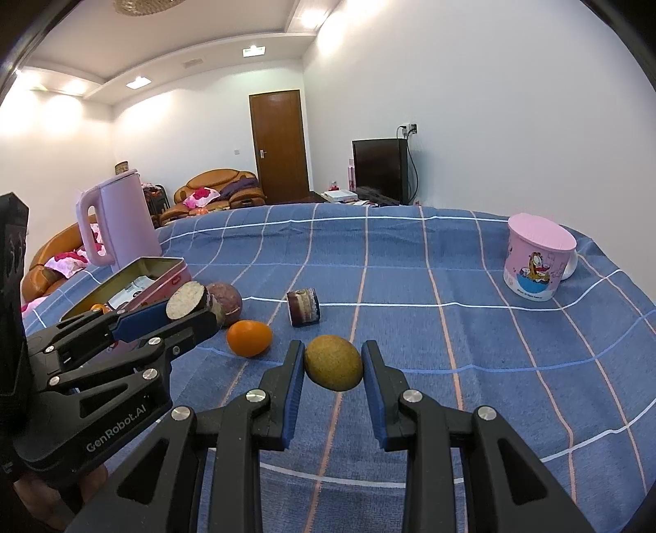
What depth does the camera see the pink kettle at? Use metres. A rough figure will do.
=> around 0.36 meters
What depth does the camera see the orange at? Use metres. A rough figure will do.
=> around 0.20 meters
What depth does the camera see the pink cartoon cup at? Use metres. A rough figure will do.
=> around 0.21 meters
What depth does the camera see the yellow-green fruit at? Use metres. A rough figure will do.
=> around 0.10 meters
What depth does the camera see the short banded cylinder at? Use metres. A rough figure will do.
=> around 0.24 meters
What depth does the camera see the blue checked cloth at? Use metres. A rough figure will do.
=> around 0.19 meters
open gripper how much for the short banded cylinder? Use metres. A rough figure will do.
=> around 0.03 meters
